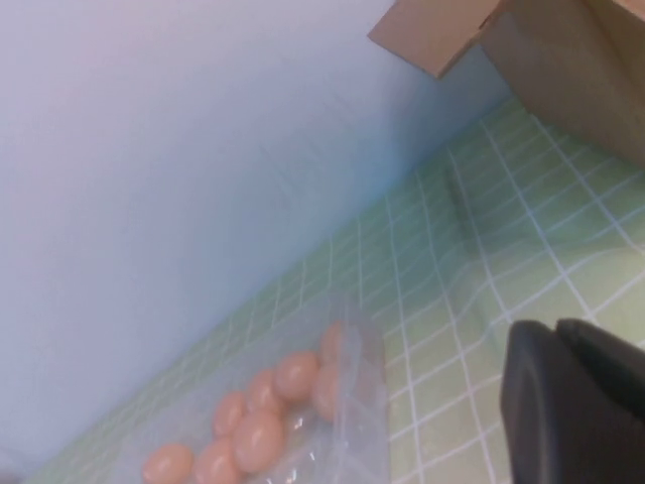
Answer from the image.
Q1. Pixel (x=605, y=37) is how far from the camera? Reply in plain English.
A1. The scene depth at pixel (x=605, y=37) is 338 mm.

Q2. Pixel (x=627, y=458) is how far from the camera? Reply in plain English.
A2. The scene depth at pixel (x=627, y=458) is 68 mm.

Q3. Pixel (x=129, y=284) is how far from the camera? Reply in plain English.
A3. The scene depth at pixel (x=129, y=284) is 805 mm.

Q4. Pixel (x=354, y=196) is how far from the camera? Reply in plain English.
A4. The scene depth at pixel (x=354, y=196) is 763 mm.

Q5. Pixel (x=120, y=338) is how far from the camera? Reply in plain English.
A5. The scene depth at pixel (x=120, y=338) is 849 mm.

